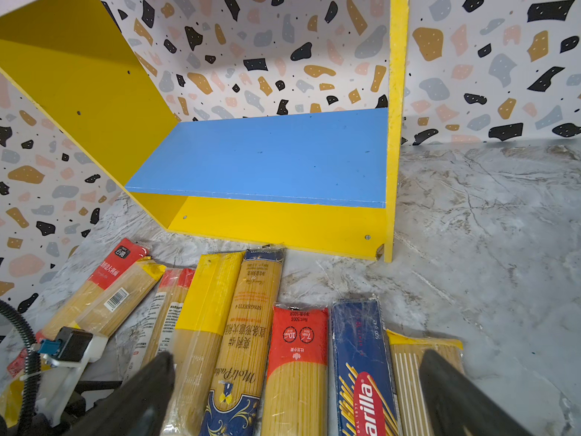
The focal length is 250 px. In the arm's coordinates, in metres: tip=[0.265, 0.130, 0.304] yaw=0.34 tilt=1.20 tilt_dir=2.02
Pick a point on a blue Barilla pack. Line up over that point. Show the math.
Blue Barilla pack: pixel (368, 425)
Where the gripper would land: (353, 421)
Offset right in the image ≈ 0.016 m
Offset up in the image ≈ -0.003 m
Image right, in the arm's axes = (cos(yaw), sin(yaw)) = (cos(0.34), sin(0.34)) = (0.943, 0.333)
Image up, in the arm's axes = (-sin(yaw), cos(yaw)) = (-0.333, 0.943)
Move = offset right × image right + offset up × image up = 0.016 × (0.943, 0.333) + (-0.003) × (-0.333, 0.943) = (0.016, 0.002) m
Goal = tip + move = (0.265, 0.130) + (0.016, 0.002) = (0.281, 0.132) m
Length of the move = √(0.016² + 0.002²) = 0.016 m
Already lined up (within 0.02 m)? 0.016 < 0.02, so yes
